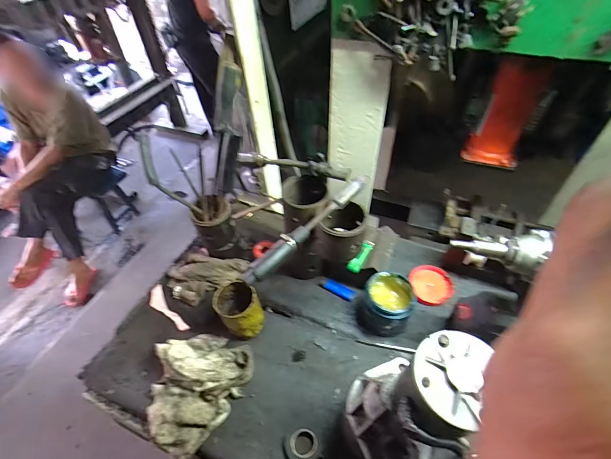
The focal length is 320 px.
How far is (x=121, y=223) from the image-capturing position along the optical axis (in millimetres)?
2473

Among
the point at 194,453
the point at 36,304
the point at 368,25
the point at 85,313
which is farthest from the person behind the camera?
the point at 36,304

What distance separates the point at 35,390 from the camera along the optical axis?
4.794 ft

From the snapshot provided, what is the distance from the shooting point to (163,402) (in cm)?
56.8

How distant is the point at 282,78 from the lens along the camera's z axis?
218.8cm

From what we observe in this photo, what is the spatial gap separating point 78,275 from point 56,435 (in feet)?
3.21

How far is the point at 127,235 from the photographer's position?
2.46 m

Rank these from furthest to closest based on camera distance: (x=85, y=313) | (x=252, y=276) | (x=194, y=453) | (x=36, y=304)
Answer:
(x=36, y=304) > (x=85, y=313) > (x=194, y=453) > (x=252, y=276)

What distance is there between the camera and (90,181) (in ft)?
6.54

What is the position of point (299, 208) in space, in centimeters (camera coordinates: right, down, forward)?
(-1.1, -3.7, 58.3)

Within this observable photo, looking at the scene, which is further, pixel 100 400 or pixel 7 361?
pixel 7 361

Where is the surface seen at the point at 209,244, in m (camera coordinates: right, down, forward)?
(-0.210, 0.032, 0.698)

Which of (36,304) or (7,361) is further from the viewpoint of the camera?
(36,304)

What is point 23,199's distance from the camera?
1.68 meters

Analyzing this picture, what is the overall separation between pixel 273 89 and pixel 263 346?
1.684ft

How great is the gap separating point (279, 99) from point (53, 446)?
1.62 meters

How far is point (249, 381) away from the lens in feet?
2.00

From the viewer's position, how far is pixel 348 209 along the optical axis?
596 millimetres

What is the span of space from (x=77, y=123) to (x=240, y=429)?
187.0 centimetres

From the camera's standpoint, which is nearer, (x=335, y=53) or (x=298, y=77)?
(x=335, y=53)

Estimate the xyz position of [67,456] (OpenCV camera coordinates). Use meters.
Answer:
(-0.935, 0.890, 1.262)

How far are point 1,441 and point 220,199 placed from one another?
1606mm

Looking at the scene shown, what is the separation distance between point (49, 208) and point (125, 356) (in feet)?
5.35
